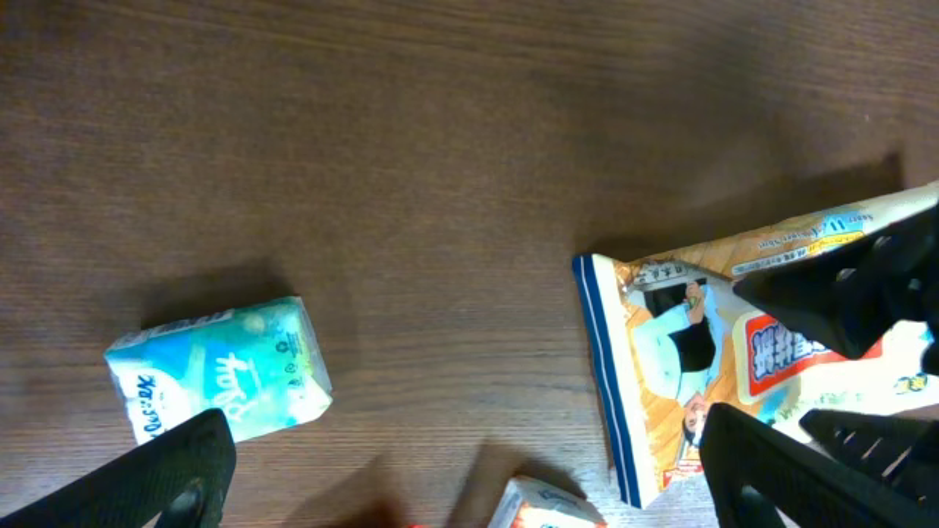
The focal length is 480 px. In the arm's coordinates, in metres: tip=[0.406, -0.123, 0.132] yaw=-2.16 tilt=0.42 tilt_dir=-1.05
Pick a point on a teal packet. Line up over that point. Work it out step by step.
Teal packet: at (232, 360)
Where the gripper would land: (413, 311)
Offset right in the image ≈ -0.075 m
Offset up in the image ≈ -0.013 m
Image right, in the arm's axes = (cos(yaw), sin(yaw)) = (cos(-2.16), sin(-2.16)) = (-0.556, -0.831)
Image up, in the arm's axes = (-sin(yaw), cos(yaw)) = (0.831, -0.556)
Move = offset right * image right + offset up * image up = -0.075 * (-0.556, -0.831) + (-0.013) * (0.831, -0.556) = (0.031, 0.070) m
Target = tip + move = (0.406, -0.123) + (0.031, 0.070) = (0.437, -0.053) m
Distance to move = sqrt(0.031^2 + 0.070^2) = 0.077 m
Lined up to begin with (within 0.02 m)? 0.077 >= 0.02, so no
